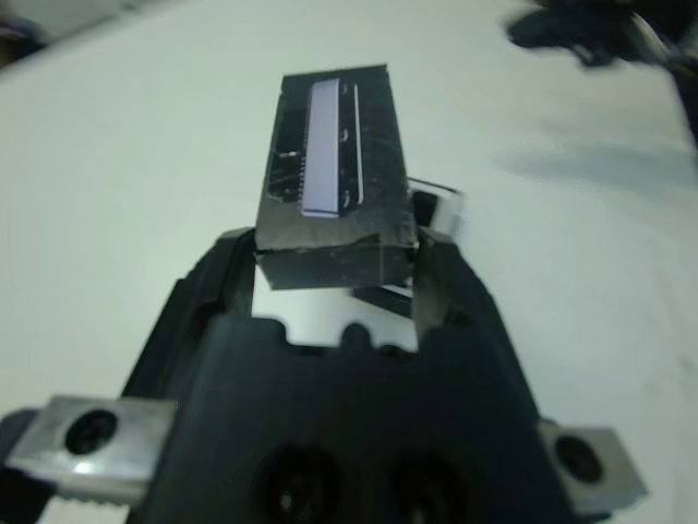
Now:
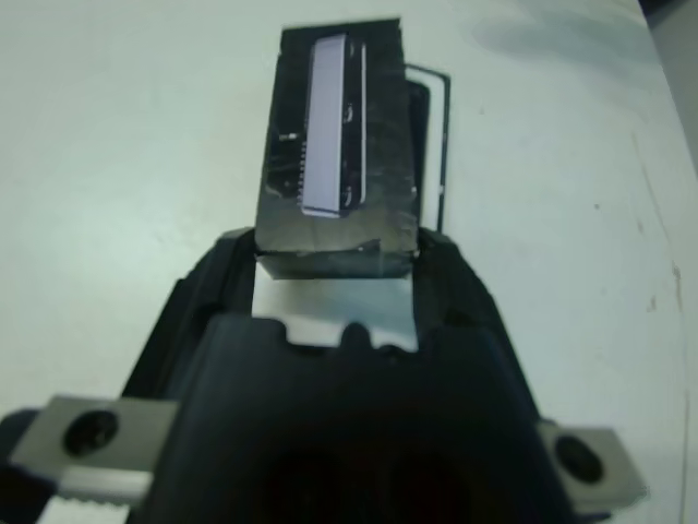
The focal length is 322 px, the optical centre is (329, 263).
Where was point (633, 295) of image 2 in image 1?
[635, 380]
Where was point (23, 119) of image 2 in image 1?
[173, 205]
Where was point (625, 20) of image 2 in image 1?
[658, 138]
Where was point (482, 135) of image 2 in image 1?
[488, 231]
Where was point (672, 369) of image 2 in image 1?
[677, 459]
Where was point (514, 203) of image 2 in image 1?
[511, 285]
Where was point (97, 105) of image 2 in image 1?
[216, 200]
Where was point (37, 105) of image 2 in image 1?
[182, 198]
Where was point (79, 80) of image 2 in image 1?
[209, 185]
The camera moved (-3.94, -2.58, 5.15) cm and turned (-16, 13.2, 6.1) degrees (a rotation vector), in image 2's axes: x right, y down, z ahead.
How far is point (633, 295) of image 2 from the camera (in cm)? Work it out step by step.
In image 1: (635, 380)
Lens distortion: small
Without the rotation = (635, 380) rotated by (16, -13.2, -6.1) degrees = (513, 252)
Shift in x = 513 − 633 = -120 px
Pixels from centre = 513 − 329 = 184 px
Depth = (focal length × move right − pixels from centre × move ahead) / shift = (322 × (-3.94) − 184 × 5.15) / (-120) = (-1268.68 − 947.6) / (-120) = -2216.28 / (-120) = 18.5 cm
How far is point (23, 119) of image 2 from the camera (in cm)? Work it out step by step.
In image 1: (173, 205)
Lens distortion: too large to triangulate
Depth ≈ 15.1 cm
